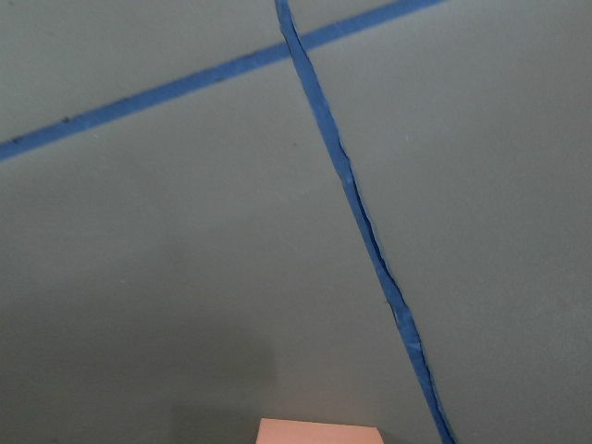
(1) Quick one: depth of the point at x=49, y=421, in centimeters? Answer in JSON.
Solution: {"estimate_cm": 22.3}
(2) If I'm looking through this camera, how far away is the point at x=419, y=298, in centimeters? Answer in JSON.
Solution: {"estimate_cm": 23.3}
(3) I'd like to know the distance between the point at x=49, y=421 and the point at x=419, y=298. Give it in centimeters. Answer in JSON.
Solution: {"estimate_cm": 20.6}
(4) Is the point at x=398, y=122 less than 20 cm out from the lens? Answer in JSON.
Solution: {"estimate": false}
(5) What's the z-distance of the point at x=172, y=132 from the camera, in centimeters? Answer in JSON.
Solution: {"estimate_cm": 23.7}
